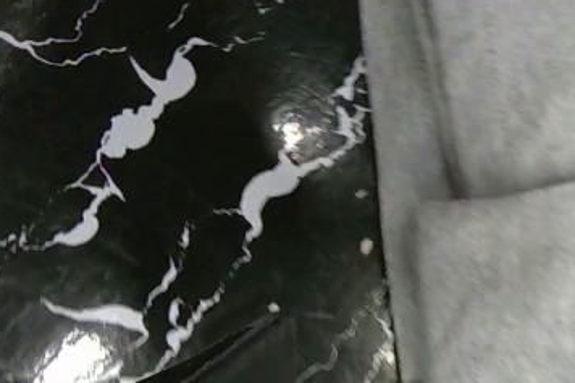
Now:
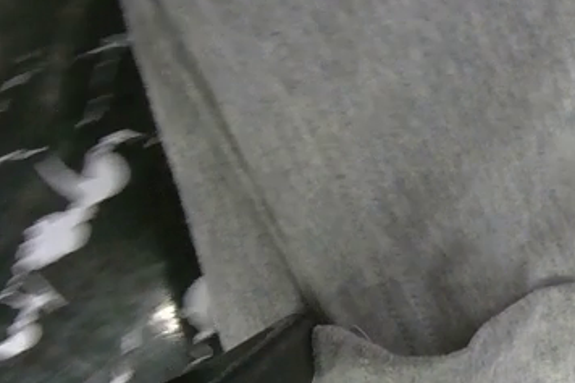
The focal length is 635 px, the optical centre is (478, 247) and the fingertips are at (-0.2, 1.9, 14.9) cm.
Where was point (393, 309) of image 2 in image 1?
[515, 175]
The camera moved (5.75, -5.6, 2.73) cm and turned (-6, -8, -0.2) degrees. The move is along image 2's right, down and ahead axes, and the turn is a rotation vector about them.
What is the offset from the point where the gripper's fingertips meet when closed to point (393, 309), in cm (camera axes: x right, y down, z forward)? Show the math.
Same point in image 1: (515, 175)
Lens distortion: small
Without the rotation = (515, 175) rotated by (6, 8, 0.2) degrees = (607, 105)
Disparity in x = 607 - 393 = 214 px
Pixels from centre = 607 - 478 = 129 px
Depth = (focal length · move right - pixels from centre · move ahead) / disparity = (635 · 5.75 - 129 · 2.73) / 214 = (3651.25 - 352.17) / 214 = 3299.08 / 214 = 15.4 cm
Right of the camera = (x - centre x) · depth / focal length = (393 - 478) · 15.4 / 635 = -2.1 cm
Down from the camera = (y - centre y) · depth / focal length = (309 - 247) · 15.4 / 635 = 1.5 cm
From the fingertips = (right, down, depth) - fingertips = (-2.1, 1.5, 15.4) - (-0.2, 1.9, 14.9) = (-1.9, -0.4, 0.5) cm
Would closing now pinch that exact spot? maybe
